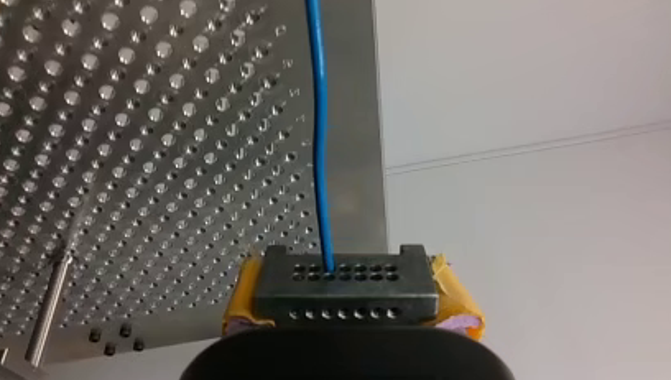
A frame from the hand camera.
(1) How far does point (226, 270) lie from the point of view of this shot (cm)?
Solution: 41.2
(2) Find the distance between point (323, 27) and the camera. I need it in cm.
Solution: 26.4
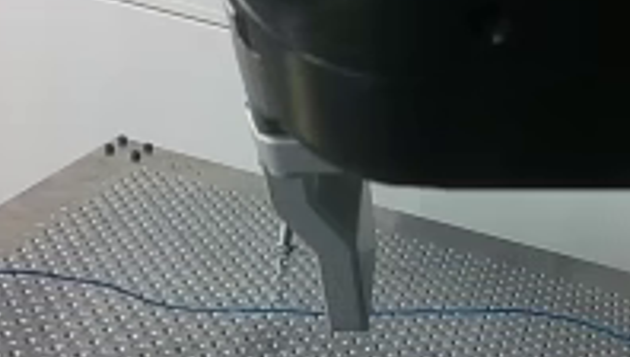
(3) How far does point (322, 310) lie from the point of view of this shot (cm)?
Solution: 85.6
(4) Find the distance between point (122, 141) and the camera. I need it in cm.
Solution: 114.3
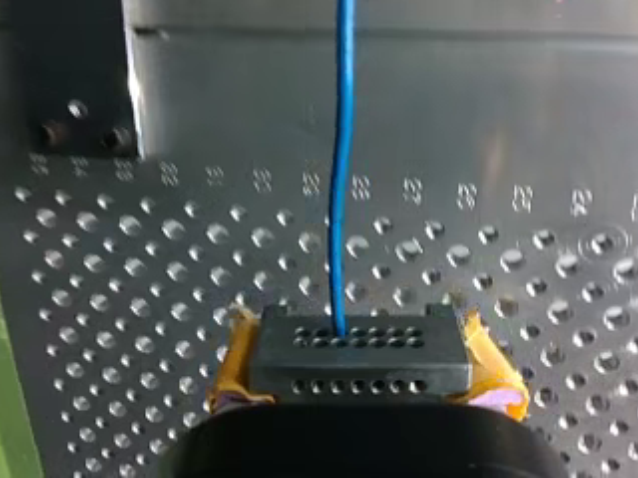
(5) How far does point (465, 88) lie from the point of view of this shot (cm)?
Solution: 20.8
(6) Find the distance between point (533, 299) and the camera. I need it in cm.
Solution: 22.8
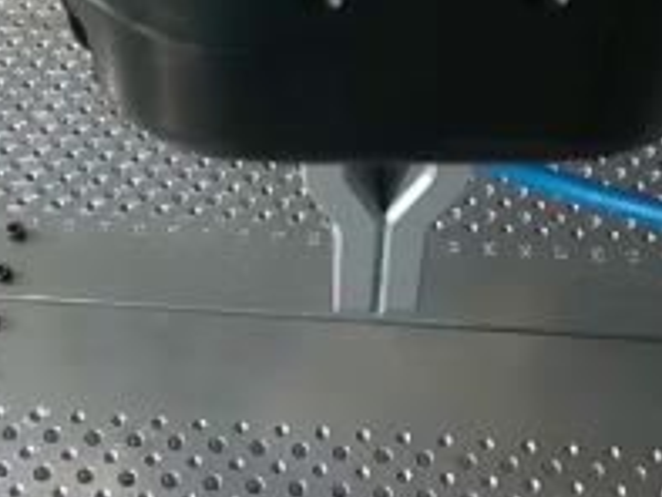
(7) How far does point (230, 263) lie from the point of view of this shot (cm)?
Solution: 56.4
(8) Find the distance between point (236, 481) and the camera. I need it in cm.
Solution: 47.9
